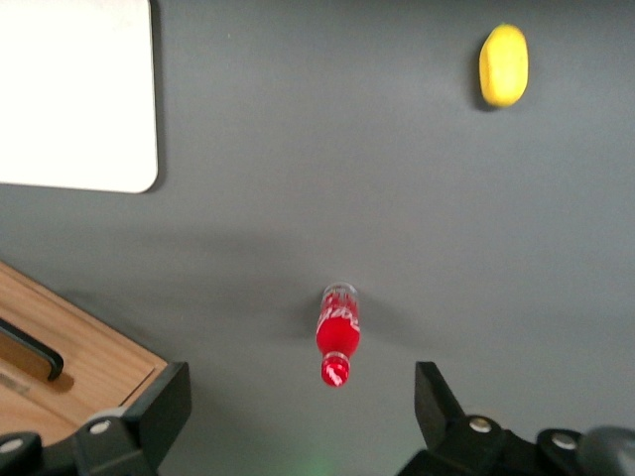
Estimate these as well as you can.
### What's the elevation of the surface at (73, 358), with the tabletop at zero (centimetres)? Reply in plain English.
Relative to the tabletop, the height of the surface at (73, 358) is 8.7cm.

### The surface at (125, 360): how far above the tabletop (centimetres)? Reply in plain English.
The surface at (125, 360) is 4.4cm above the tabletop.

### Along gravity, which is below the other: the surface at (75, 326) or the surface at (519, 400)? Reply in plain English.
The one that's lower is the surface at (519, 400).

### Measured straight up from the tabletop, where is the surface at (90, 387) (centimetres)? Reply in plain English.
Measured up from the tabletop, the surface at (90, 387) is at 11.3cm.

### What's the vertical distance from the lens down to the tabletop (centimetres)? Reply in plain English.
The camera is 51.2cm above the tabletop.

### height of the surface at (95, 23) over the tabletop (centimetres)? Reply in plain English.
Measured up from the tabletop, the surface at (95, 23) is at 0.0cm.

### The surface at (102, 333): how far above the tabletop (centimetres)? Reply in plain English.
Measured up from the tabletop, the surface at (102, 333) is at 2.0cm.

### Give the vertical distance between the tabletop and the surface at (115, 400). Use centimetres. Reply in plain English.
The surface at (115, 400) is 11.1cm above the tabletop.

